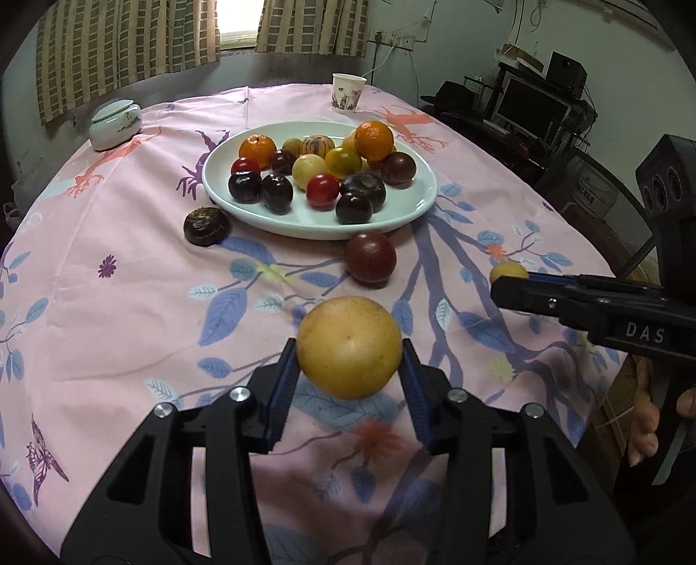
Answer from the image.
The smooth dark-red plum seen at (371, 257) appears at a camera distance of 18.2 cm.
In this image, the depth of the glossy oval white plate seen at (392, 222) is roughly 20.2 cm.
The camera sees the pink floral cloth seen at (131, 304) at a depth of 15.8 cm.
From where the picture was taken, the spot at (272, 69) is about 87.6 cm away.
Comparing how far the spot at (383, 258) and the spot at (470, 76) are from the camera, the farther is the spot at (470, 76).
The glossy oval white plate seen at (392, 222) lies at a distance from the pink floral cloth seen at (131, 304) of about 21.8 cm.
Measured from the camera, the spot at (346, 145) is 29.8 cm away.
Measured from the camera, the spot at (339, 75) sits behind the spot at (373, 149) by 19.2 cm.
